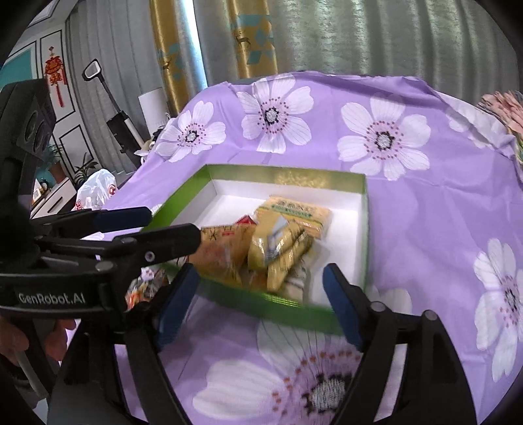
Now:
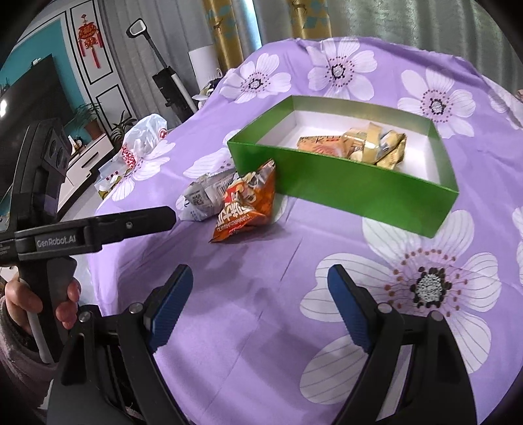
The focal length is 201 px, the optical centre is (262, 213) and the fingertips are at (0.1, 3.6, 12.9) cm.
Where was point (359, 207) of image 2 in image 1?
[257, 311]
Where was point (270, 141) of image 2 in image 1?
[185, 220]
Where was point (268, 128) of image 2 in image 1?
[183, 205]
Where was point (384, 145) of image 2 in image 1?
[272, 248]
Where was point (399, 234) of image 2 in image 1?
[300, 337]
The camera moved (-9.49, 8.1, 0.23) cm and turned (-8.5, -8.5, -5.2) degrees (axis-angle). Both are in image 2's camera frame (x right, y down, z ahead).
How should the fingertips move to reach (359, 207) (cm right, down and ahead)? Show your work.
Same point in image 1: (257, 311)
Lens distortion: too large to triangulate
Depth by eye ~ 20.1 cm
Right of the camera ~ 10.6 cm
Down from the camera ~ -0.7 cm
Offset = (right, down, depth) - fingertips = (10.6, -0.7, 20.1) - (0.1, 3.6, 12.9) = (10.5, -4.3, 7.2) cm
If I closed now, would that point be between the fingertips? no
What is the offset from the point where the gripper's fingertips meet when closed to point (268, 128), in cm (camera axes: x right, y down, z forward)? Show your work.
Same point in image 1: (183, 205)
Lens distortion: too large to triangulate
Depth by eye ~ 30.5 cm
Right of the camera ~ 1.0 cm
Down from the camera ~ -13.8 cm
Offset = (right, down, depth) - fingertips = (1.0, -13.8, 30.5) - (0.1, 3.6, 12.9) = (0.9, -17.4, 17.6) cm
If I closed now, would that point be between the fingertips? no
